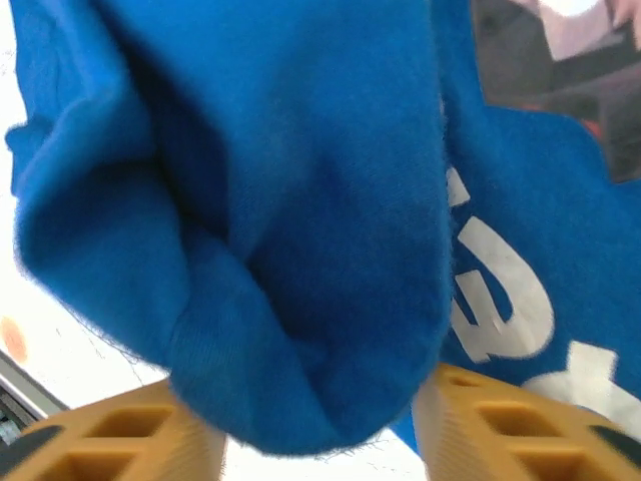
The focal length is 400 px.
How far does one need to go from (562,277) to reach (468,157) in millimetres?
29

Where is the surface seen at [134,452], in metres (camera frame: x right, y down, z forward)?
(-0.028, 0.032, 0.058)

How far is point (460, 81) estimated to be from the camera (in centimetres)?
7.5

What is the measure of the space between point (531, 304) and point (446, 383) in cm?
2.4

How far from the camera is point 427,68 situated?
0.075 meters

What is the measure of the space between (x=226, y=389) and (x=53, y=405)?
284 millimetres

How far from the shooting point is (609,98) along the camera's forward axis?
6.4 centimetres

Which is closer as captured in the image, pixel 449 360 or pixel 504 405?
pixel 504 405

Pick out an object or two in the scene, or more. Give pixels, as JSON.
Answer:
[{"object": "blue cloth", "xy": [300, 200]}]

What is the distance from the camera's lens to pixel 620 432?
2.45 inches

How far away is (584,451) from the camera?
5.8 cm

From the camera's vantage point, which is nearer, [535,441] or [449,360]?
[535,441]

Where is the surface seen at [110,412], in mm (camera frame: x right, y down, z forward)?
(-37, 31, 69)

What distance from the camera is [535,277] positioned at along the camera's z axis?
0.254 feet

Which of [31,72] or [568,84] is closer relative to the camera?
[568,84]

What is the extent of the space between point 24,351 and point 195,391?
0.292m

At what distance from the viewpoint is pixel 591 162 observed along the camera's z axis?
6.7cm

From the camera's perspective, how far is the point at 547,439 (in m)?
0.060
